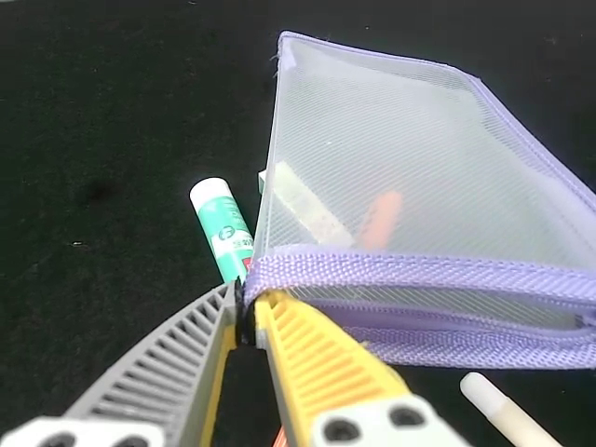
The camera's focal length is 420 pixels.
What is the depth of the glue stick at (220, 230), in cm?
19.5
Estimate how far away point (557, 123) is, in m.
0.27
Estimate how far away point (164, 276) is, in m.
0.20
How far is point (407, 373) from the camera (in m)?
0.18
